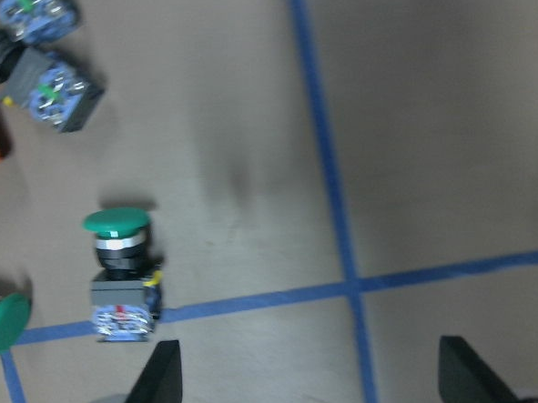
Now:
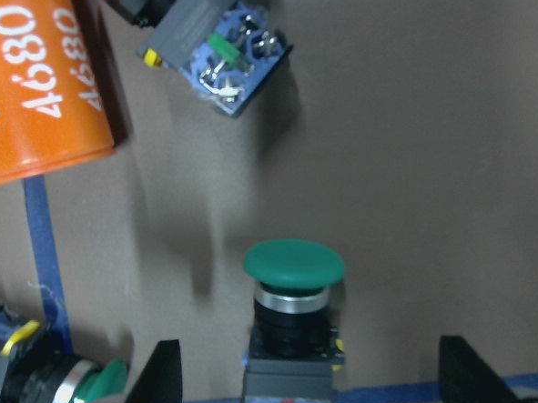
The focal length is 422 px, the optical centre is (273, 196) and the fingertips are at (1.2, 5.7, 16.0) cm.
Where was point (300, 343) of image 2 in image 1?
[123, 269]
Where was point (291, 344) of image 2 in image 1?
[119, 270]
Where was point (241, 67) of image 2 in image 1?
[61, 101]
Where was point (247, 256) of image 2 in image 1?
[87, 218]
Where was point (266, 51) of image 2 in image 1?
[76, 91]
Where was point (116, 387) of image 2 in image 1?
[16, 310]
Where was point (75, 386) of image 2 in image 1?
out of view
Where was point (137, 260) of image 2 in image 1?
[27, 229]
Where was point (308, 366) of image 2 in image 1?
[130, 283]
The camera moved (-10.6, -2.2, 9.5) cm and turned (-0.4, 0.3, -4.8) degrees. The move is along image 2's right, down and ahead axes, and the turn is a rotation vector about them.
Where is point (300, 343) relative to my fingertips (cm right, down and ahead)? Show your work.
Match in image 1: (123, 269)
Lens distortion: small
Corrected for the turn = (123, 269) rotated by (0.4, -0.3, 4.8) degrees = (115, 253)
Shift in x = 115 - 300 = -185 px
Pixels from centre = 115 - 273 = -158 px
Depth = (focal length × move right - pixels from centre × move ahead) / shift = (422 × (-10.6) - (-158) × 9.5) / (-185) = (-4473.2 - (-1501)) / (-185) = -2972.2 / (-185) = 16.1 cm
Right of the camera = (x - centre x) × depth / focal length = (300 - 273) × 16.1 / 422 = 1.0 cm
Down from the camera = (y - centre y) × depth / focal length = (343 - 196) × 16.1 / 422 = 5.6 cm
Offset = (right, down, depth) - fingertips = (1.0, 5.6, 16.1) - (1.2, 5.7, 16.0) = (-0.2, -0.1, 0.1) cm
Between the fingers? yes
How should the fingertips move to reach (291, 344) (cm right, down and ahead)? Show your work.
Match in image 1: (119, 270)
Lens distortion: small
Corrected for the turn = (119, 270) rotated by (0.4, -0.3, 4.8) degrees = (111, 254)
Shift in x = 111 - 291 = -180 px
Pixels from centre = 111 - 273 = -162 px
Depth = (focal length × move right - pixels from centre × move ahead) / shift = (422 × (-10.6) - (-162) × 9.5) / (-180) = (-4473.2 - (-1539)) / (-180) = -2934.2 / (-180) = 16.3 cm
Right of the camera = (x - centre x) × depth / focal length = (291 - 273) × 16.3 / 422 = 0.7 cm
Down from the camera = (y - centre y) × depth / focal length = (344 - 196) × 16.3 / 422 = 5.7 cm
Offset = (right, down, depth) - fingertips = (0.7, 5.7, 16.3) - (1.2, 5.7, 16.0) = (-0.5, 0.0, 0.3) cm
Between the fingers? yes
